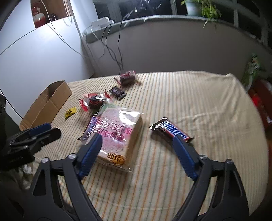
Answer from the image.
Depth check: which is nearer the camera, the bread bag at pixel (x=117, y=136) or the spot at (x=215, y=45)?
The bread bag at pixel (x=117, y=136)

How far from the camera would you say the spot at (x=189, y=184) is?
10.6 centimeters

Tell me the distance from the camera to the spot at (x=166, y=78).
28.8 centimeters

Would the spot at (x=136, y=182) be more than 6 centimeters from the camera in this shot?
Yes

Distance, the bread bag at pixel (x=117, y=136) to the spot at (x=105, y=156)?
3.8 centimeters

